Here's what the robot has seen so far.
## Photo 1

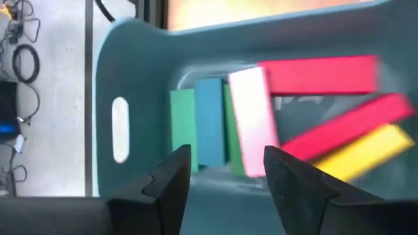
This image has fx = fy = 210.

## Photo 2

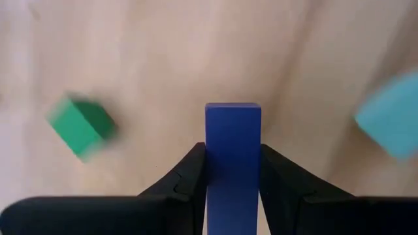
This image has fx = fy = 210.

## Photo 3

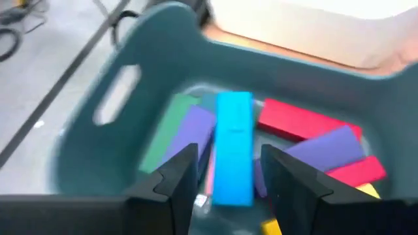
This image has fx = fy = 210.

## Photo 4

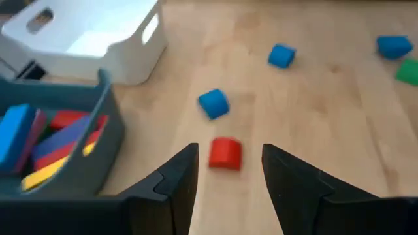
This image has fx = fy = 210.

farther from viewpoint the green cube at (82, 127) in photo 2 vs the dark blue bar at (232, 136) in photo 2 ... The green cube
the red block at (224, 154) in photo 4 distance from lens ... 22.6 cm
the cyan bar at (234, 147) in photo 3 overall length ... 7.3 cm
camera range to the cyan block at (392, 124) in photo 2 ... 10.5 cm
